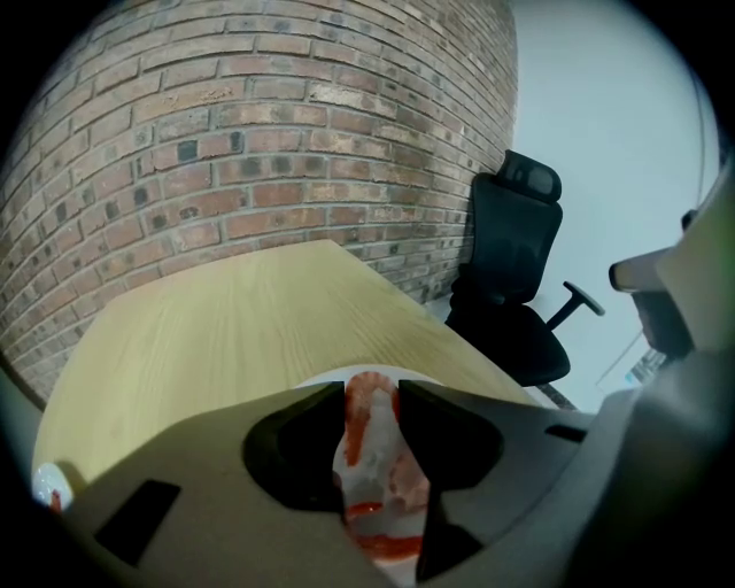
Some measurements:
From the viewpoint of this photo, the spot at pixel 453,210 is 25.6 inches away.
Between the spot at pixel 505,184 and the spot at pixel 224,338, the one more in the foreground is the spot at pixel 224,338.
The camera sees the spot at pixel 221,324 at a depth of 6.4 inches.
The spot at pixel 445,295 is at a depth of 39.2 inches.
From the viewpoint of this photo, the spot at pixel 348,155 is 13.9 inches away.
The distance between the lens and the spot at pixel 425,245 is 26.3 inches.
In the real scene, the spot at pixel 505,184 and the spot at pixel 224,338 are separated by 40.7 inches, point to point.
The distance of the spot at pixel 221,324 from the spot at pixel 453,210 is about 32.1 inches.
